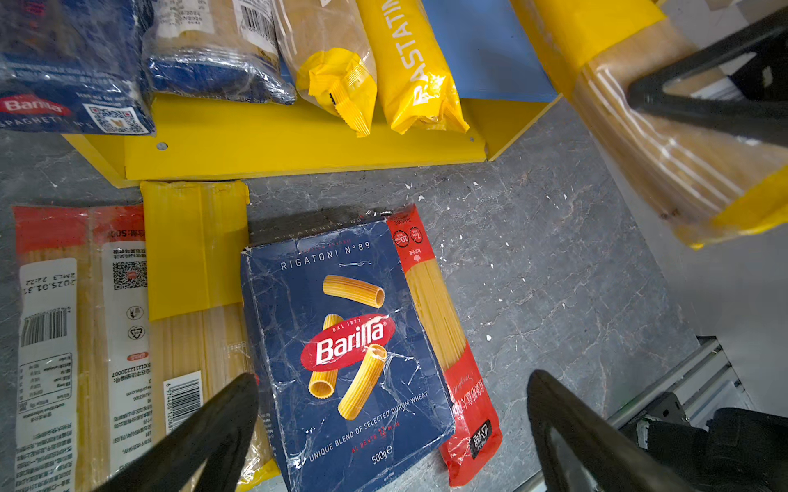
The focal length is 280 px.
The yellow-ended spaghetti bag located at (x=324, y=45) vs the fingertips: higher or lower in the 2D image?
higher
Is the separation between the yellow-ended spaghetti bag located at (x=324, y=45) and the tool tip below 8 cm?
no
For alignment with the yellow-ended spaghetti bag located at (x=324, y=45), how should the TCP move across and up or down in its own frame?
left 4.3 cm, up 11.2 cm
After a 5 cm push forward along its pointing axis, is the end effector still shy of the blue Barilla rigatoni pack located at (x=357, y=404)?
yes
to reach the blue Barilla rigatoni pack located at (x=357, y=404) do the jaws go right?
no
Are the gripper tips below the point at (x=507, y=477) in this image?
no
